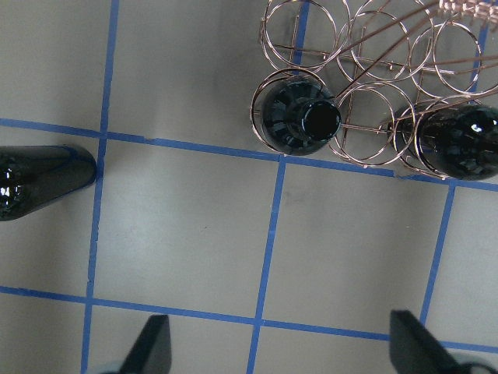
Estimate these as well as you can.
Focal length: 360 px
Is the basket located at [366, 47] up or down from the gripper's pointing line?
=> Up
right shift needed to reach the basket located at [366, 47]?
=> Yes
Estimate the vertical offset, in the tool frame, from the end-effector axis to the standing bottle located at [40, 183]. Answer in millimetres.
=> 44 mm up
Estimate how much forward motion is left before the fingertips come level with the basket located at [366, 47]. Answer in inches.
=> Approximately 13.0 in
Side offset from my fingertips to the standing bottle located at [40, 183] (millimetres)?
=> 220 mm to the left
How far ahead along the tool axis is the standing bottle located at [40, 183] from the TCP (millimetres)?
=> Approximately 199 mm
